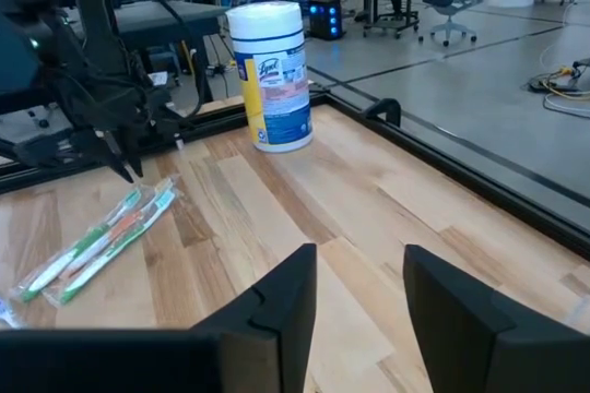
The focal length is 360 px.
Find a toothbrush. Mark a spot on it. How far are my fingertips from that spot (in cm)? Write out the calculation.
Where the fingertips would meet: at (361, 258), depth ≈ 10.9 cm
Toothbrush: at (97, 233), depth ≈ 44.7 cm
Ahead = object depth - fingertip depth = 44.7 - 10.9 = 33.8 cm
Right of the fingertips ≈ -30.0 cm
Down from the fingertips ≈ 2.6 cm
Total distance = √(ahead² + right² + down²) = √(33.8² + (-30.0)² + 2.6²) = 45.3 cm
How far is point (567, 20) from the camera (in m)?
4.66
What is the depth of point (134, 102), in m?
0.41
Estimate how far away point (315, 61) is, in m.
4.14
